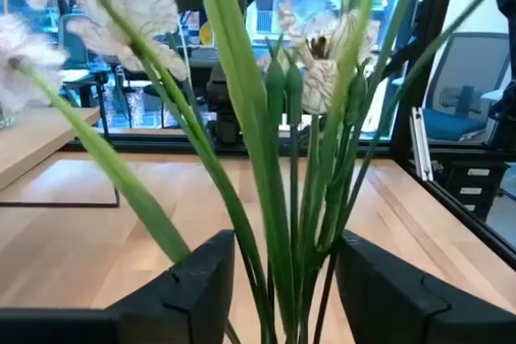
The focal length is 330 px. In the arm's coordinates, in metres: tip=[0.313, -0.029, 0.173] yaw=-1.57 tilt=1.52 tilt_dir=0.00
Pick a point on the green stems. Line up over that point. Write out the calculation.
Green stems: at (273, 225)
Going straight down, the gripper lands at: (276, 244)
Offset right in the picture: about -0.002 m
Offset up in the picture: about -0.006 m, after correcting for the viewing angle (in raw pixels, the point is above the landing spot)
Picture right, in the arm's axes = (cos(yaw), sin(yaw)) = (cos(-1.57), sin(-1.57)) = (0.001, -1.000)
Picture up, in the arm's axes = (-sin(yaw), cos(yaw)) = (1.000, 0.001)
Move = offset right * picture right + offset up * picture up = -0.002 * (0.001, -1.000) + (-0.006) * (1.000, 0.001) = (-0.006, 0.002) m
Goal = tip + move = (0.313, -0.029) + (-0.006, 0.002) = (0.307, -0.027) m
Length of the move = sqrt((-0.006)^2 + 0.002^2) = 0.006 m
Lined up already (within 0.02 m)? 0.006 < 0.02, so yes
